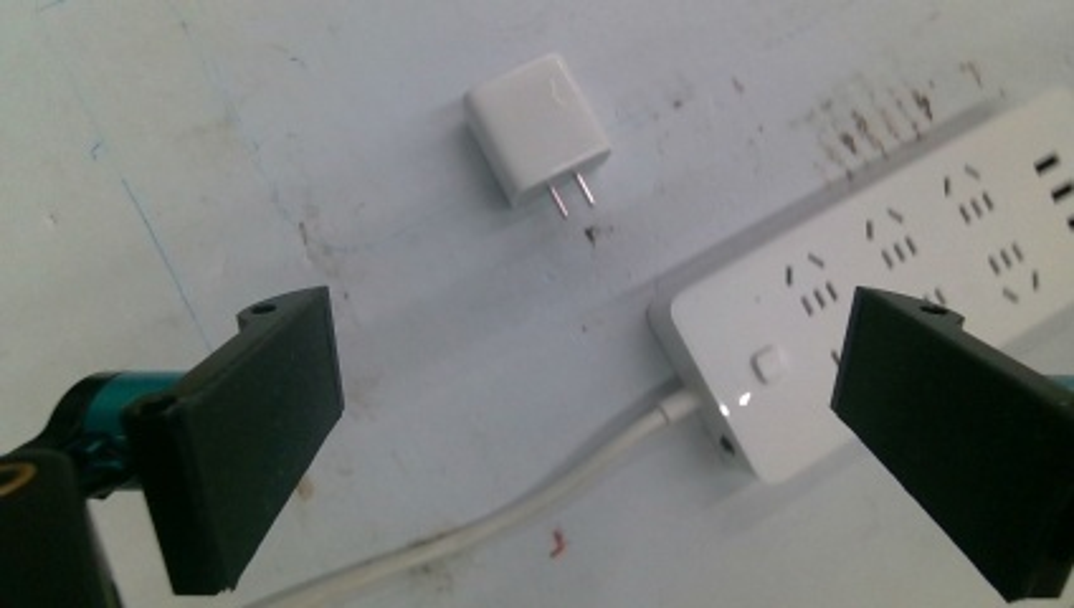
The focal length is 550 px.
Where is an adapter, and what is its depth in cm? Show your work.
Pixel: (535, 130)
Edge pixels: (504, 74), (566, 184)
Size in pixels = √((566 - 504)² + (184 - 74)²) = 126 px
Real size ≈ 5.2 cm
Distance from the camera = focal length × real size / size in pixels = 550 × 5.2 / 126 = 22.7 cm
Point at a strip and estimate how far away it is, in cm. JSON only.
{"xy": [887, 277], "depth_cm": 23.0}
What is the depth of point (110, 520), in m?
0.220
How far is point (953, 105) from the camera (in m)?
0.271
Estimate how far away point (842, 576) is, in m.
0.245
